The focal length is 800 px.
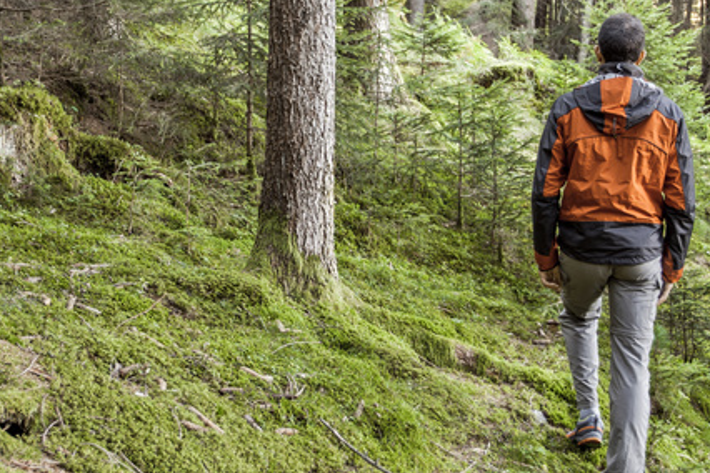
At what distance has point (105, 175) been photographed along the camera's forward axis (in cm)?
735

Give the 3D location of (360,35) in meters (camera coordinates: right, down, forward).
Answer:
(0.05, -2.01, 7.88)

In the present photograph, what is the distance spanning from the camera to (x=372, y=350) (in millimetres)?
5263

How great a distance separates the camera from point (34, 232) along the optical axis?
216 inches

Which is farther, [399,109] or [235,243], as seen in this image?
[399,109]

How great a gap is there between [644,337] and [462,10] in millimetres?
17687

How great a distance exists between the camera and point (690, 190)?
4.54 meters

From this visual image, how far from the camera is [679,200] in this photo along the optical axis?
448 centimetres

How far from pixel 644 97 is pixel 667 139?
26cm

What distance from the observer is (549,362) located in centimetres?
627

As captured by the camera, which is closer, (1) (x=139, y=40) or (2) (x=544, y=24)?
(1) (x=139, y=40)

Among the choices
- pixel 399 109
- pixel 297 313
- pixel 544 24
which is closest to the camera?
pixel 297 313

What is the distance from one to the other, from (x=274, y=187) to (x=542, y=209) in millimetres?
1932

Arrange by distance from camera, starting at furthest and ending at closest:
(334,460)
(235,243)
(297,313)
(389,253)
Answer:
(389,253), (235,243), (297,313), (334,460)

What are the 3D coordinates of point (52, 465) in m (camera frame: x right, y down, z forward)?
(-1.22, 0.92, 3.21)

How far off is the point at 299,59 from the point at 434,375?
2323 millimetres

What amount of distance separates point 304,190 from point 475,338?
1.86 m

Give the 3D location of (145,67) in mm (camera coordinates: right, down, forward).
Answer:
(-2108, -1703, 7849)

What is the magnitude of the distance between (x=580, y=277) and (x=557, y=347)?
2.14 metres

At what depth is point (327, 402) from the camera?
4554 mm

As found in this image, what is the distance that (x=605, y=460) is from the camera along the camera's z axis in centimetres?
483

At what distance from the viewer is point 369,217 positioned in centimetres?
812

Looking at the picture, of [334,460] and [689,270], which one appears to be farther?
[689,270]
